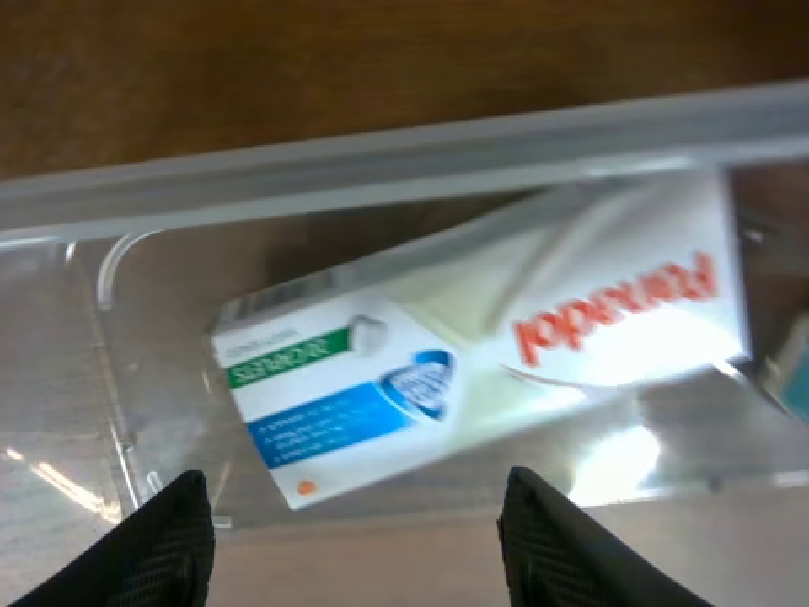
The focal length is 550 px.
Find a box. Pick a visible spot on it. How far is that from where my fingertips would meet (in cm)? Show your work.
Where the fingertips would meet: pixel (357, 499), depth ≈ 9.5 cm
Box: pixel (452, 339), depth ≈ 12.8 cm
Ahead = object depth − fingertip depth = 12.8 − 9.5 = 3.3 cm
Right of the fingertips ≈ 2.2 cm
Down from the fingertips ≈ -2.6 cm
Total distance = √(ahead² + right² + down²) = √(3.3² + 2.2² + (-2.6)²) = 4.7 cm
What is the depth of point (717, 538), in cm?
18.8
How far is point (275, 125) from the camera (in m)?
0.15
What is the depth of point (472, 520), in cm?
18.4
